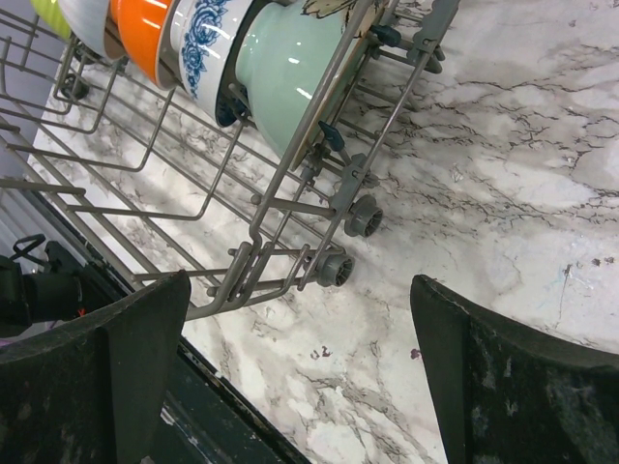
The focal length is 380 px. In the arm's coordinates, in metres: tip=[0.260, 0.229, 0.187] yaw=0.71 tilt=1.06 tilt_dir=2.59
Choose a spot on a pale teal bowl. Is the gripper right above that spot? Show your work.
Pale teal bowl: at (291, 41)
Where the gripper would land: (412, 279)
Gap right in the image ~ -0.022 m
Gap up in the image ~ 0.130 m
Image right, in the arm's axes = (cos(yaw), sin(yaw)) = (cos(0.71), sin(0.71)) = (0.758, 0.652)
Image up, in the arm's axes = (-sin(yaw), cos(yaw)) = (-0.652, 0.758)
Move = gap right * image right + gap up * image up = -0.022 * (0.758, 0.652) + 0.130 * (-0.652, 0.758) = (-0.101, 0.084) m
Goal = tip + move = (0.260, 0.229) + (-0.101, 0.084) = (0.159, 0.313) m
Distance to move = sqrt((-0.101)**2 + 0.084**2) = 0.131 m
Lined up (within 0.02 m)? 0.131 >= 0.02, so no
